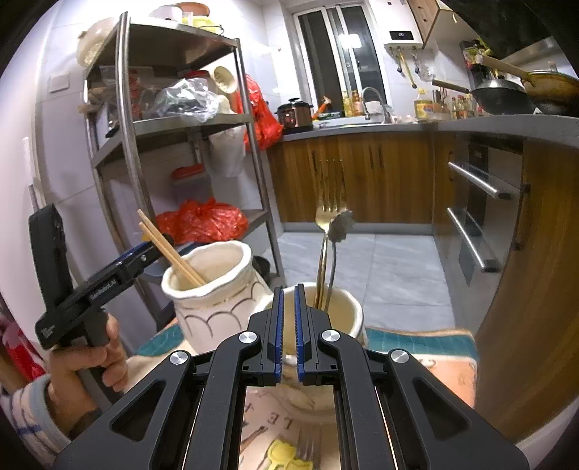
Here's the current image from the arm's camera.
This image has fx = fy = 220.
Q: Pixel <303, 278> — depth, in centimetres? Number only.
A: 126.8
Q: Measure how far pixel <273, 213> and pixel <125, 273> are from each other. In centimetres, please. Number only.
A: 165.2
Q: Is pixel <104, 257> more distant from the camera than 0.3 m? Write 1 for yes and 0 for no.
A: 1
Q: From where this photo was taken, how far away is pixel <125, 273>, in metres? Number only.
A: 0.134
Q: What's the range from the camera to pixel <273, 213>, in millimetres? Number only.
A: 1769
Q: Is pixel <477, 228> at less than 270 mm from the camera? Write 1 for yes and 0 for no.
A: 0
